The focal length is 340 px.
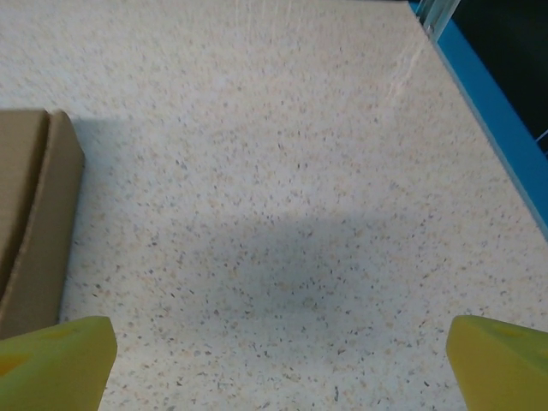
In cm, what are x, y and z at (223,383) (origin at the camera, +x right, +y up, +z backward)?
(-3.0, -10.1, -19.3)

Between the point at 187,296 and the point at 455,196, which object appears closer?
the point at 187,296

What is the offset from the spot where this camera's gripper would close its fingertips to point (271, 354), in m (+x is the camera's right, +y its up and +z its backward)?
(-0.004, -0.054, -0.111)

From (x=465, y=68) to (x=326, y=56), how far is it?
185 mm

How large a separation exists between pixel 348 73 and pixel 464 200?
6.99 inches

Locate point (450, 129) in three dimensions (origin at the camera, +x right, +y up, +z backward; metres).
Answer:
(0.175, 0.079, -0.331)

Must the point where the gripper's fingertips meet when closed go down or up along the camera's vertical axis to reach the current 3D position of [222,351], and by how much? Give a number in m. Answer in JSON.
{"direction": "down", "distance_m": 0.051}

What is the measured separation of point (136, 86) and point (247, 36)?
139 millimetres

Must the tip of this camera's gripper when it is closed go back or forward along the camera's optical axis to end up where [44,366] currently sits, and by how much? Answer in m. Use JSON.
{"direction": "back", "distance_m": 0.025}

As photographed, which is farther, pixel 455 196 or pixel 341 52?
pixel 341 52

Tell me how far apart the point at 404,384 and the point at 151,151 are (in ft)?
0.81

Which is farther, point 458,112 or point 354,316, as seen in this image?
point 458,112

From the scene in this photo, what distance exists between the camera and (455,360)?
9.0 centimetres

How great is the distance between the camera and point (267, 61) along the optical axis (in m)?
0.35

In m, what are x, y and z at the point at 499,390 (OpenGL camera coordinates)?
(0.049, -0.040, -0.073)

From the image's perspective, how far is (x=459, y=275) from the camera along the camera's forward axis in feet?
0.81

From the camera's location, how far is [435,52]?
401 mm

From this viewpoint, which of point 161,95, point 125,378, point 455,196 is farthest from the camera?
point 161,95

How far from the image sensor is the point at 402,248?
0.25 meters

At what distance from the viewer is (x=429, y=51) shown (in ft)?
1.31

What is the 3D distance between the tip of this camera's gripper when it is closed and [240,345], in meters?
0.12

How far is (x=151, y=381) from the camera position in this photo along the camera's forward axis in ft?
0.62

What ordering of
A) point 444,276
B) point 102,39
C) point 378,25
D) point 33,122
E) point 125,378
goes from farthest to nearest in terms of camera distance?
1. point 378,25
2. point 102,39
3. point 444,276
4. point 33,122
5. point 125,378

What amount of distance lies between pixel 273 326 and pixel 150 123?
0.650 ft

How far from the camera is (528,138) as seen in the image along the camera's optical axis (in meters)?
0.35

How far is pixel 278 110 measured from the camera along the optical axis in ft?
1.04

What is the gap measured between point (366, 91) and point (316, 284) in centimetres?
21.9
